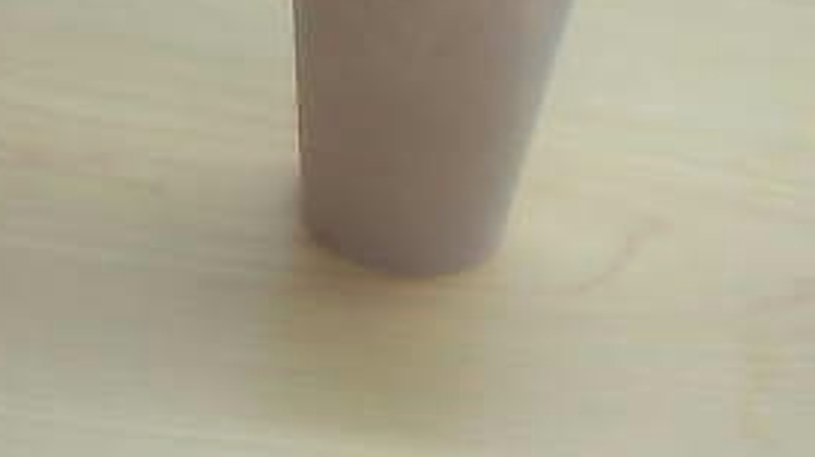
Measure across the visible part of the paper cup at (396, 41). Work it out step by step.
True span ≈ 5.8 cm
Edge pixels: (297, 41), (556, 41)
Span in the image = 556 - 297 = 259 px
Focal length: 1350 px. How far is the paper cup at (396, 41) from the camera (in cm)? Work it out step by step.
Distance from the camera = focal length × true span / span in the image = 1350 × 5.8 / 259 = 30.2 cm
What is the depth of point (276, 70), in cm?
40.6
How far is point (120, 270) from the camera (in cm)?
32.2
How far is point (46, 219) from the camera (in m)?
0.333
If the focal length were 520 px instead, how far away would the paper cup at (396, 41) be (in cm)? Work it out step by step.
Distance from the camera = focal length × true span / span in the image = 520 × 5.8 / 259 = 11.6 cm
